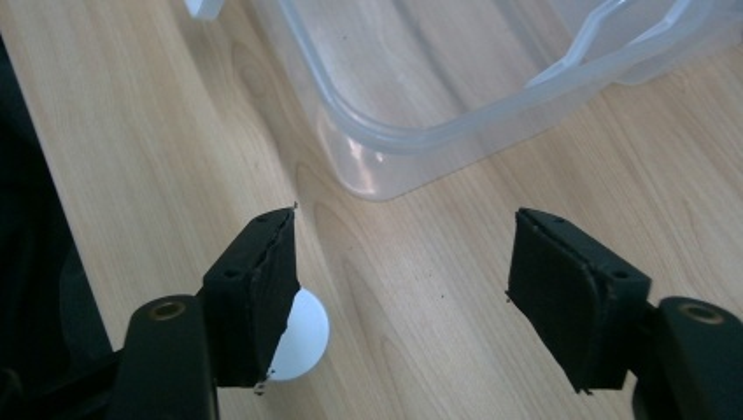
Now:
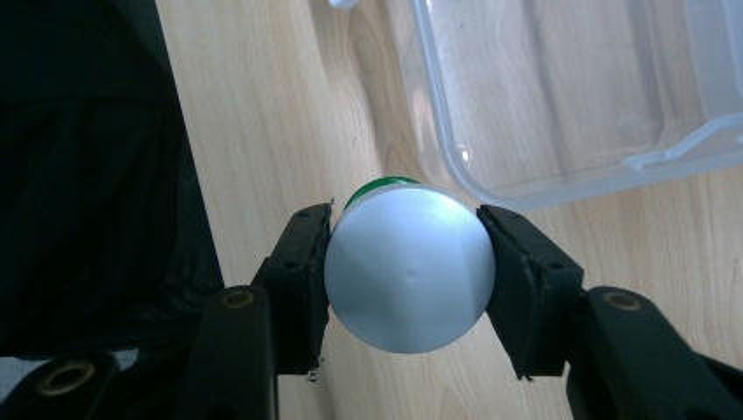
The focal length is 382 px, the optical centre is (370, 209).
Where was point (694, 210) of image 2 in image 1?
[625, 162]
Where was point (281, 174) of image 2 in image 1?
[177, 217]
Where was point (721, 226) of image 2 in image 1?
[656, 172]
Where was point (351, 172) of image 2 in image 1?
[259, 198]
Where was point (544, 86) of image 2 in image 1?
[440, 77]
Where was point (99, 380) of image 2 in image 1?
on the gripper
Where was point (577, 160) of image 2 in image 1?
[495, 137]
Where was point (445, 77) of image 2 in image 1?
[340, 86]
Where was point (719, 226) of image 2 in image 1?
[654, 172]
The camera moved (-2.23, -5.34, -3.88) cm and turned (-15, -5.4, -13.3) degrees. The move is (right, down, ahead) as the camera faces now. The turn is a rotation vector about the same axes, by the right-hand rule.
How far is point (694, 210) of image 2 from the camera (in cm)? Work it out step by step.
Same point in image 1: (625, 162)
Lens distortion: small
Corrected for the turn = (625, 162) rotated by (15, 5.4, 13.3) degrees = (712, 122)
Parallax in y = 122 - 210 = -88 px
Pixels from centre = 122 - 209 = -87 px
Depth = (focal length * move down - pixels from centre * move ahead) / parallax = (382 * (-5.34) - (-87) * (-3.88)) / (-88) = (-2039.88 - 337.56) / (-88) = -2377.44 / (-88) = 27.0 cm
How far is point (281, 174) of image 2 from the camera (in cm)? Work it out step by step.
Same point in image 1: (177, 217)
Lens distortion: small
Corrected for the turn = (177, 217) rotated by (15, 5.4, 13.3) degrees = (228, 76)
Parallax in y = 76 - 174 = -98 px
Pixels from centre = 76 - 209 = -133 px
Depth = (focal length * move down - pixels from centre * move ahead) / parallax = (382 * (-5.34) - (-133) * (-3.88)) / (-98) = (-2039.88 - 516.04) / (-98) = -2555.92 / (-98) = 26.1 cm
